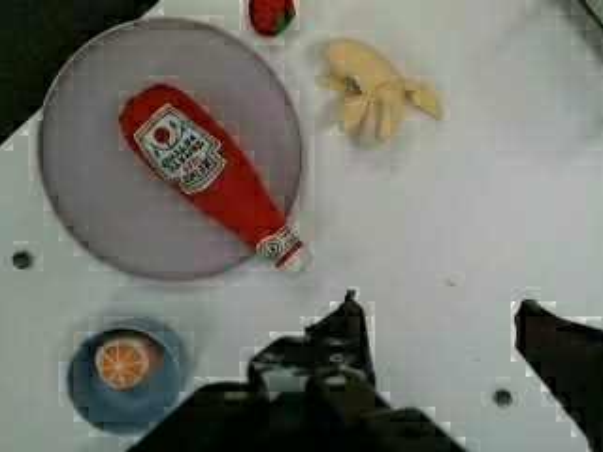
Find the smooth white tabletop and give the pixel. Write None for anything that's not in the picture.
x=505, y=206
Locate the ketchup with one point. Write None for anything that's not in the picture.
x=206, y=177
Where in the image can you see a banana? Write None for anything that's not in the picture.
x=372, y=85
